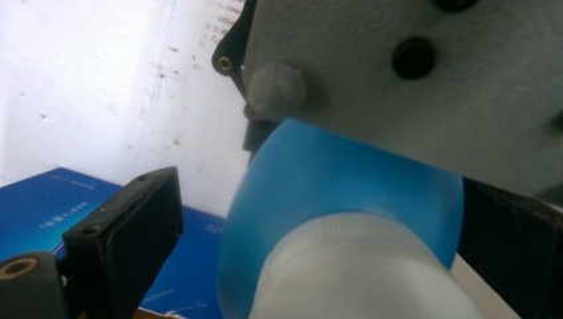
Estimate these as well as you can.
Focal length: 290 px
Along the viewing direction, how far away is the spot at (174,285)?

9.3 in, roughly.

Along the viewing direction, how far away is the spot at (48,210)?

10.5 in, roughly.

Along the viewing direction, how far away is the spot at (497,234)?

3.4 in, roughly.

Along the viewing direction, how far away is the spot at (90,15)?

12.0 in, roughly.

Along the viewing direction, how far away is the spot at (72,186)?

12.5 in, roughly.

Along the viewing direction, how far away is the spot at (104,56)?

12.4 in, roughly.

